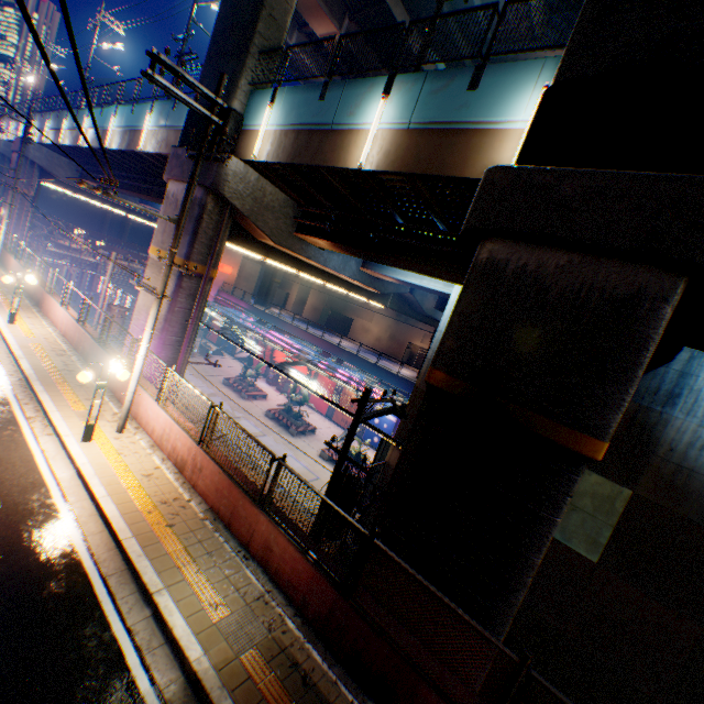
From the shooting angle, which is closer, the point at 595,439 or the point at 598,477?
the point at 595,439

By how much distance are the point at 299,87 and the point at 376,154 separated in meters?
4.62

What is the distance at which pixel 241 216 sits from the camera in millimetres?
14242

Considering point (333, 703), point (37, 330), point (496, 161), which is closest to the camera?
point (333, 703)

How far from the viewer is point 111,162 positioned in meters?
25.3

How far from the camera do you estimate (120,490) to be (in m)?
8.00

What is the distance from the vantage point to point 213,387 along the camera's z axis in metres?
32.8

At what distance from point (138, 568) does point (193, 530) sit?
4.41 ft

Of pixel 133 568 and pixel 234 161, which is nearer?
pixel 133 568

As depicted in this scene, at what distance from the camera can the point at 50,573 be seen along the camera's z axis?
19.4ft

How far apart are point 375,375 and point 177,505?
83.6ft

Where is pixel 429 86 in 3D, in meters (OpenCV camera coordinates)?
(1.94, -6.65, 8.81)

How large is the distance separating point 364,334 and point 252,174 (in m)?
46.1

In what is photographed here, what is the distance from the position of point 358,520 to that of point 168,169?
50.9 feet

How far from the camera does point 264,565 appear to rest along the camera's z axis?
7242mm

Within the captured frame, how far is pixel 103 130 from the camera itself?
72.0 feet

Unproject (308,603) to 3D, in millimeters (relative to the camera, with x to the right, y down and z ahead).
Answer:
(-804, 4653, 6516)

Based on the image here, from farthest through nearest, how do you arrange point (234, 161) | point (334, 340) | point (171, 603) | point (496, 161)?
1. point (334, 340)
2. point (234, 161)
3. point (496, 161)
4. point (171, 603)

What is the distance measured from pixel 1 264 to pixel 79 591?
27.9 metres

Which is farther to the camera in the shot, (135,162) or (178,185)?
(135,162)

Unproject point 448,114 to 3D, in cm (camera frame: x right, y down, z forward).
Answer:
(230, -568, 843)

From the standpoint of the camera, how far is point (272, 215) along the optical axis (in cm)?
1491

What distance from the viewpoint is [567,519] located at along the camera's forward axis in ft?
44.7
